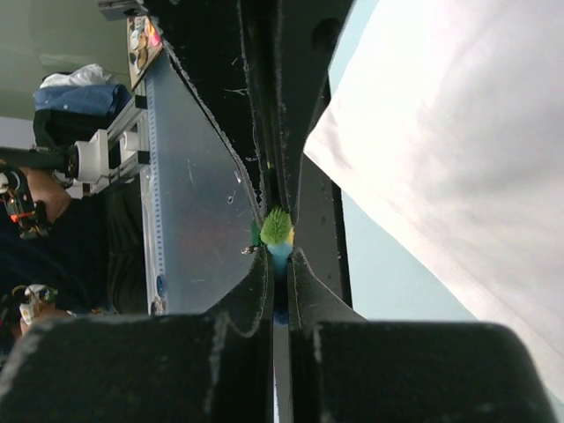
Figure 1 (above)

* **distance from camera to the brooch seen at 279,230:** 13cm
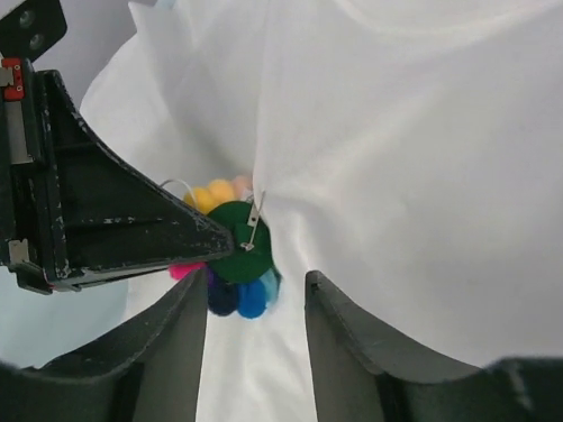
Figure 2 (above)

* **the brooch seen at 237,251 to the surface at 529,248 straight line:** 13cm
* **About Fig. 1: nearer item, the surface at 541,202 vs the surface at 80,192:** The surface at 541,202
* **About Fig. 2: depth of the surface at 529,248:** 17cm
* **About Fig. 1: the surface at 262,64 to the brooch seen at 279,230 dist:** 6cm
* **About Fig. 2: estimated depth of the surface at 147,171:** 33cm
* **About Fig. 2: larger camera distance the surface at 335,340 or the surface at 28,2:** The surface at 28,2
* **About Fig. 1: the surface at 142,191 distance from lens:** 75cm
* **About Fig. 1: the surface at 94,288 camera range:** 92cm
